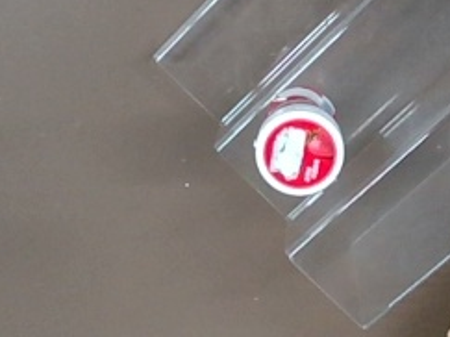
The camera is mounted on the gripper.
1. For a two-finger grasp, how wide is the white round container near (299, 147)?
5.0 centimetres
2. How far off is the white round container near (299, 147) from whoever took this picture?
41.7 centimetres
